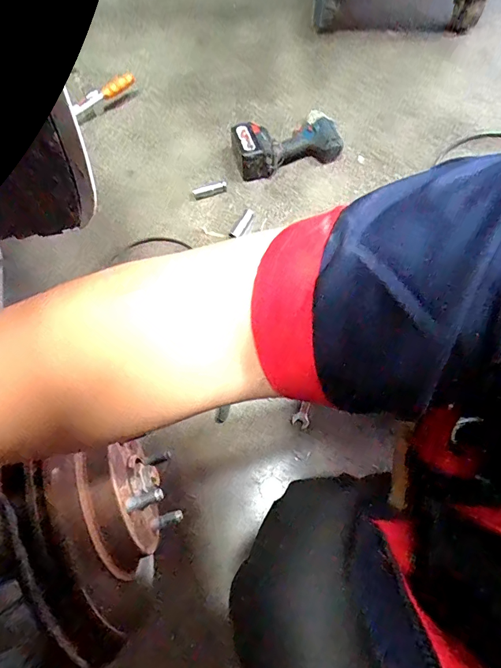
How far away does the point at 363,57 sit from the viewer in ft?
3.334

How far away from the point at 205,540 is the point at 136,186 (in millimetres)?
788

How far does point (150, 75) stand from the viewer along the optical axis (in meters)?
1.163

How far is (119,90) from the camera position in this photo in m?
1.035

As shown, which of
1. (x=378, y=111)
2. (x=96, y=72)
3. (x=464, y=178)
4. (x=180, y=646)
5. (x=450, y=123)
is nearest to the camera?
(x=464, y=178)

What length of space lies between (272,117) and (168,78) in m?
0.351

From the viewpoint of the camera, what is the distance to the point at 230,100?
1.067 metres

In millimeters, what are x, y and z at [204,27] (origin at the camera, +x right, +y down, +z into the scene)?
(-127, -842, 1120)

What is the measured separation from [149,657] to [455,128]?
3.904 ft

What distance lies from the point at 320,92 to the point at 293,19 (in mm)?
231

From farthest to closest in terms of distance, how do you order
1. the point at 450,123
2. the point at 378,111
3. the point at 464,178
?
the point at 378,111 → the point at 450,123 → the point at 464,178

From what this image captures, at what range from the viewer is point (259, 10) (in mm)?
1170

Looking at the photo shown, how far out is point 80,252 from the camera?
92.7 cm

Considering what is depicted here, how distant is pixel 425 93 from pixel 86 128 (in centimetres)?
83.8

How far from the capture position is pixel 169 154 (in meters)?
1.003

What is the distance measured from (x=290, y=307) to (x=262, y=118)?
1.014 m

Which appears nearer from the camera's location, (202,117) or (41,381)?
(41,381)

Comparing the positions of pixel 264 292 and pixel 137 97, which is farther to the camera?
pixel 137 97

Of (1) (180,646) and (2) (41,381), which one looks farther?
(1) (180,646)

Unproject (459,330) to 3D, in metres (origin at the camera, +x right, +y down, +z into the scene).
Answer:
(0.077, -0.001, 0.150)

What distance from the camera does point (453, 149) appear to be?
0.935 m

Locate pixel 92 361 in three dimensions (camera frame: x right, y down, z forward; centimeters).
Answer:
(-7.5, 1.3, 19.3)

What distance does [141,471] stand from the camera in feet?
1.356
